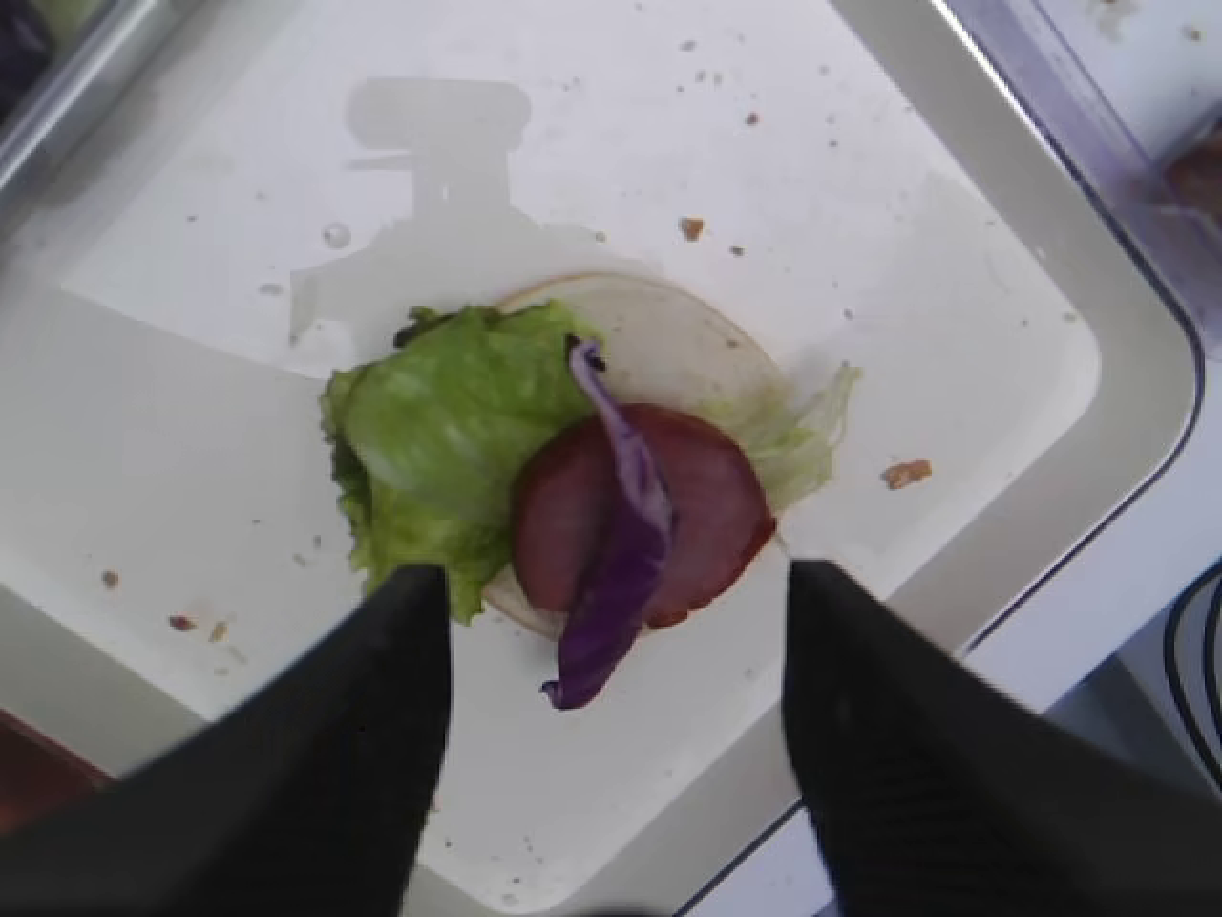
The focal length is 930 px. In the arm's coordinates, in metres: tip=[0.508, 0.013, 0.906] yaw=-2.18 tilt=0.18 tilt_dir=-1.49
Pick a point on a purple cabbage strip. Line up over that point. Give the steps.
Purple cabbage strip: at (604, 621)
Where the gripper would land: (562, 455)
Error right in the picture: about 0.009 m
Error up in the picture: about -0.039 m
Picture right, in the arm's axes = (cos(yaw), sin(yaw)) = (cos(-2.18), sin(-2.18)) = (-0.572, -0.820)
Picture up, in the arm's axes = (-sin(yaw), cos(yaw)) = (0.820, -0.572)
Move = error right * picture right + error up * picture up = 0.009 * (-0.572, -0.820) + (-0.039) * (0.820, -0.572) = (-0.037, 0.015) m
Goal = tip + move = (0.508, 0.013) + (-0.037, 0.015) = (0.471, 0.028) m
Length of the move = sqrt((-0.037)^2 + 0.015^2) = 0.040 m
Lined up before moving (within 0.02 m)? 0.040 >= 0.02, so no
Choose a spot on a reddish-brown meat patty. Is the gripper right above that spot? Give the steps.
Reddish-brown meat patty: at (566, 486)
Where the gripper would land: (562, 455)
Error right in the picture: about 0.001 m
Error up in the picture: about -0.007 m
Picture right, in the arm's axes = (cos(yaw), sin(yaw)) = (cos(-2.18), sin(-2.18)) = (-0.572, -0.820)
Picture up, in the arm's axes = (-sin(yaw), cos(yaw)) = (0.820, -0.572)
Move = error right * picture right + error up * picture up = 0.001 * (-0.572, -0.820) + (-0.007) * (0.820, -0.572) = (-0.006, 0.003) m
Goal = tip + move = (0.508, 0.013) + (-0.006, 0.003) = (0.502, 0.016) m
Length of the move = sqrt((-0.006)^2 + 0.003^2) = 0.007 m
Lined up (within 0.02 m)? 0.007 < 0.02, so yes
